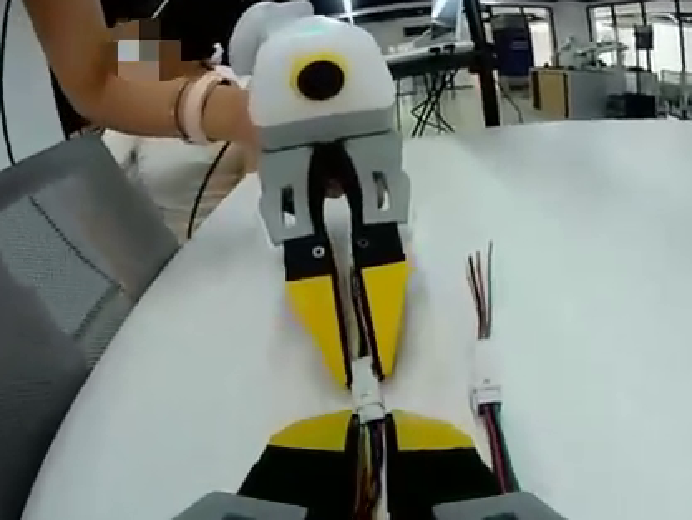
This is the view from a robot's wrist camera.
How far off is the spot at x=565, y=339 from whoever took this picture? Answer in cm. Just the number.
13.7
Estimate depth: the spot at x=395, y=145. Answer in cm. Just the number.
18.2
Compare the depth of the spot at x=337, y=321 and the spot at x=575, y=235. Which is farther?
spot at x=575, y=235
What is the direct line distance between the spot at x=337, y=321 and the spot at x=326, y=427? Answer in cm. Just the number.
5.2
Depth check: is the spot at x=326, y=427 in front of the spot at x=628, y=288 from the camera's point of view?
Yes
